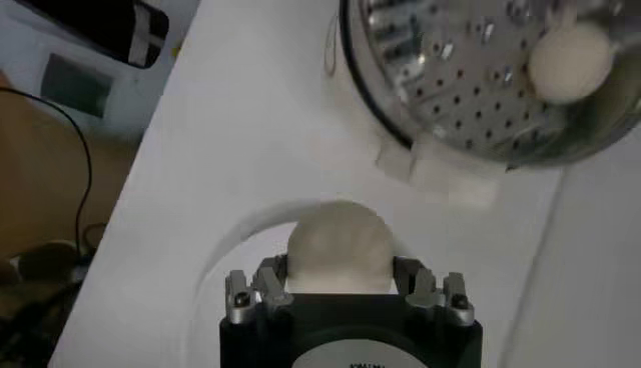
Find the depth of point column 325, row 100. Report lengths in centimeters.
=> 46.3cm
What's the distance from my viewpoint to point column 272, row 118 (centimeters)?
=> 45.2cm
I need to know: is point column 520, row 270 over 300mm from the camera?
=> yes
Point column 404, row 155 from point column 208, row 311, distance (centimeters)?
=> 31.1cm
